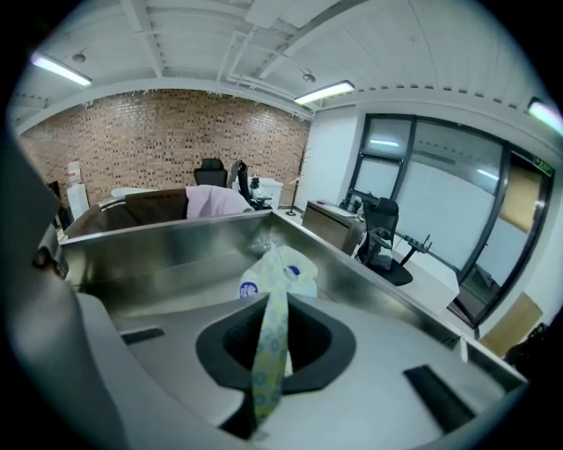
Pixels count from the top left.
pixel (366, 188) vs pixel (201, 261) farther ... Pixel (366, 188).
d(pixel (194, 243), pixel (366, 188)) ... 285 centimeters.
depth margin pixel (306, 136) over pixel (223, 221) ... 298 centimeters.
farther from viewpoint pixel (194, 243) vs pixel (266, 106) ... Pixel (266, 106).
pixel (179, 158) to pixel (306, 136) dist ... 316 centimeters.
